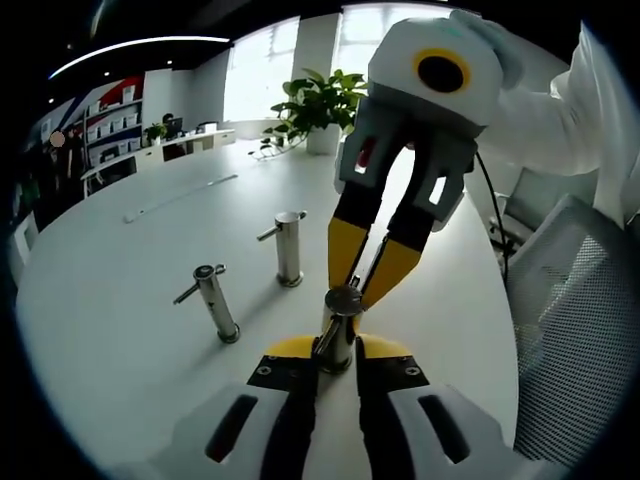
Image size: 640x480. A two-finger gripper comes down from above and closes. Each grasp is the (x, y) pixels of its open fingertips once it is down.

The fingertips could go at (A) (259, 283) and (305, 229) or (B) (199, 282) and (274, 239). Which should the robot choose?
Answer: A

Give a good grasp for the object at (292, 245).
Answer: [[249, 253], [323, 247]]

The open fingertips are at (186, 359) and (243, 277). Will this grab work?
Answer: Yes

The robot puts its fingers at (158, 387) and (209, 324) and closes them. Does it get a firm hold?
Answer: No

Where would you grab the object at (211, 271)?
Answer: [[194, 305], [232, 316]]

